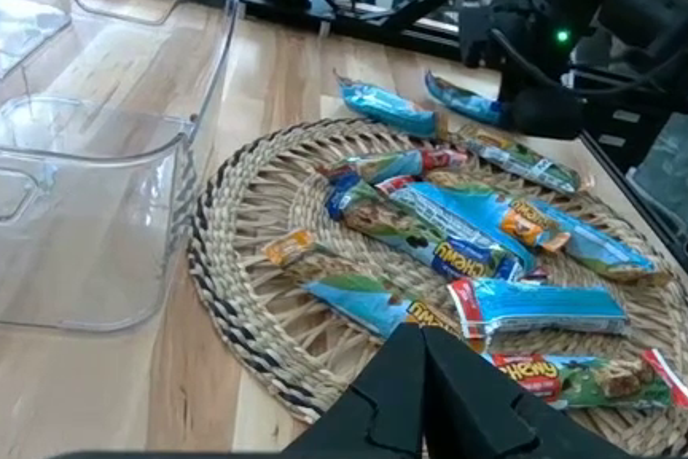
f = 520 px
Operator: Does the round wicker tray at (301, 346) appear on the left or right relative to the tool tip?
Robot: Left.
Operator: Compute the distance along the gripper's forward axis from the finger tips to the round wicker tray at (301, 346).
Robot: 12.6cm.
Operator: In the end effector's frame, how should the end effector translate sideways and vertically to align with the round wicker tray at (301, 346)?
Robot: 5.0cm to the left, 6.8cm down.
